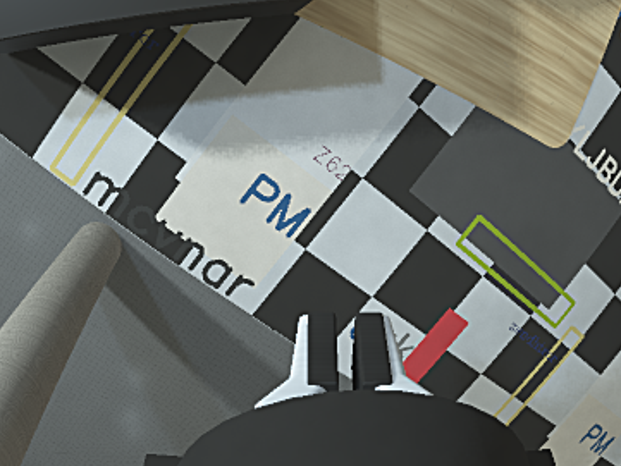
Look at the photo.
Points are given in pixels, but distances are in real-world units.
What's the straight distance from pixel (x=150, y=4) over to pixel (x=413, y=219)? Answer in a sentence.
Pixel (x=150, y=4) and pixel (x=413, y=219) are 207 millimetres apart.

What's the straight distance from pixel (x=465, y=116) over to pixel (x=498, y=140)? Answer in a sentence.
Pixel (x=465, y=116) and pixel (x=498, y=140) are 28 millimetres apart.

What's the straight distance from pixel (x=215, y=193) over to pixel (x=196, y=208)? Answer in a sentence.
Pixel (x=215, y=193) and pixel (x=196, y=208) are 15 millimetres apart.

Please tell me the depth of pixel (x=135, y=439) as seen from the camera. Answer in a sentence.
The photo places pixel (x=135, y=439) at a depth of 1133 millimetres.

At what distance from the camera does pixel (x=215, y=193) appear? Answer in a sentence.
The distance from the camera to pixel (x=215, y=193) comes out to 332 millimetres.

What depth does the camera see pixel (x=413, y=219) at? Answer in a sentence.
In camera coordinates, pixel (x=413, y=219) has a depth of 356 millimetres.

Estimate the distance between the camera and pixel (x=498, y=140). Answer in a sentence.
The range from the camera to pixel (x=498, y=140) is 349 millimetres.

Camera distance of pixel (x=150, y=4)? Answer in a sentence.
Seen from the camera, pixel (x=150, y=4) lies at a depth of 225 millimetres.

